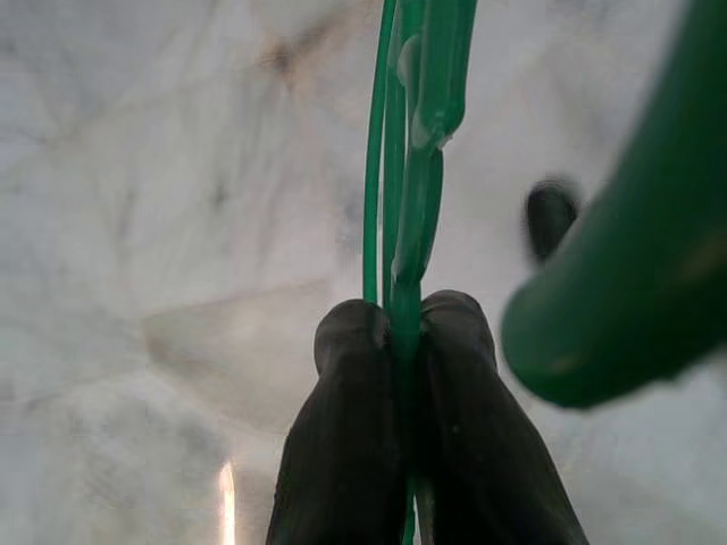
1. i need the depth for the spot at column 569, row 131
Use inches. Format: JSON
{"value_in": 22.2}
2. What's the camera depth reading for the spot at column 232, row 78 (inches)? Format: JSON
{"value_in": 26.3}
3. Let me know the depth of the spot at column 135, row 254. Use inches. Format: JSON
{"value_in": 30.5}
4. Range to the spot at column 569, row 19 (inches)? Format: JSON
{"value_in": 21.2}
